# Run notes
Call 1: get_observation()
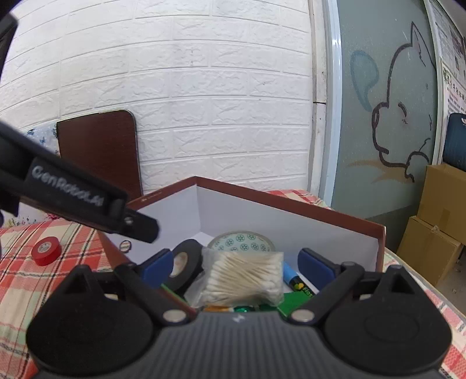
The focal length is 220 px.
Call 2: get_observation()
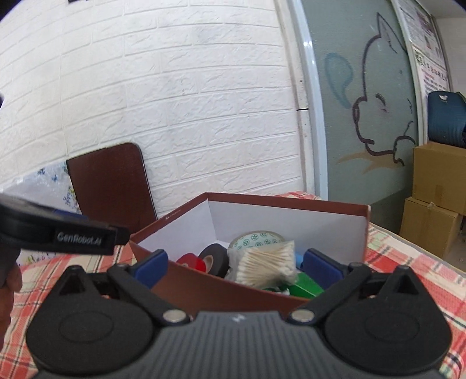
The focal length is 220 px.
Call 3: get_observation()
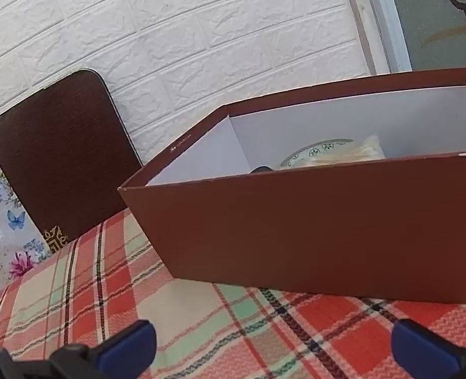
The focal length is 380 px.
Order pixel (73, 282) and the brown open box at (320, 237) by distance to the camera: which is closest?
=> the brown open box at (320, 237)
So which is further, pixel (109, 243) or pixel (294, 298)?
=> pixel (109, 243)
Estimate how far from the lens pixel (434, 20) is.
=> 67.9 centimetres
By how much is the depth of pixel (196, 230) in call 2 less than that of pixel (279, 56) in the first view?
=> 9.5 centimetres
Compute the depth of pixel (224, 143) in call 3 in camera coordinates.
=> 42.3 centimetres
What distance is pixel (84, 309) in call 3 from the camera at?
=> 37.0 centimetres
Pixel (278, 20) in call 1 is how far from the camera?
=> 42.7 centimetres
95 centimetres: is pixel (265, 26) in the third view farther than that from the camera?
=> no
